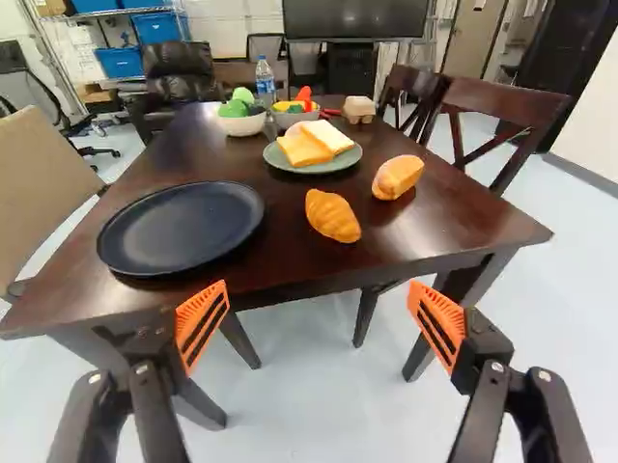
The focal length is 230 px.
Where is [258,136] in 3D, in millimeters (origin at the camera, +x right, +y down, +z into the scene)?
(-191, -331, 732)

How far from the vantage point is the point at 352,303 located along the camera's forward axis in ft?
3.422

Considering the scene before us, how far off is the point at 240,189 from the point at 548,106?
2.455ft

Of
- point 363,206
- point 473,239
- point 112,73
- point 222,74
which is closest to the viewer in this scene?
point 473,239

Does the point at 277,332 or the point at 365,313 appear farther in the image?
the point at 277,332

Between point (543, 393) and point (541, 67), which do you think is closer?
point (543, 393)

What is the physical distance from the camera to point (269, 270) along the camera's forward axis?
0.315m

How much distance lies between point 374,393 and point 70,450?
89.2 cm

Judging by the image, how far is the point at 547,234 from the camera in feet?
1.202

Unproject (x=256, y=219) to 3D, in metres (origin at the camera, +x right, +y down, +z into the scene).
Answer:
(-0.101, -0.034, 0.377)

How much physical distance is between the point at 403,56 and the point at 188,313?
4563 millimetres

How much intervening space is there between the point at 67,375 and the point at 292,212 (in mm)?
1111

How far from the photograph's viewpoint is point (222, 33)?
3.005 meters

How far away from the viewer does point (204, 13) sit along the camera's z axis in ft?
9.322

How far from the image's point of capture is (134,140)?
289.0 centimetres

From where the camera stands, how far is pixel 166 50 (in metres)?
2.260

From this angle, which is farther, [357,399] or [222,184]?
[357,399]

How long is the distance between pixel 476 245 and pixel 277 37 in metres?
3.167

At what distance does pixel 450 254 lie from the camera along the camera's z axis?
1.109 feet

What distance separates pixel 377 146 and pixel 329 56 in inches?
126.75

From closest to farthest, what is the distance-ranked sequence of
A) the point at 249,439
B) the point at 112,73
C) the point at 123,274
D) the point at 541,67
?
the point at 123,274 → the point at 249,439 → the point at 541,67 → the point at 112,73

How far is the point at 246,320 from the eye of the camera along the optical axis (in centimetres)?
99.0

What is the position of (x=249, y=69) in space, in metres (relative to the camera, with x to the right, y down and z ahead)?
(-0.319, -0.791, 1.059)
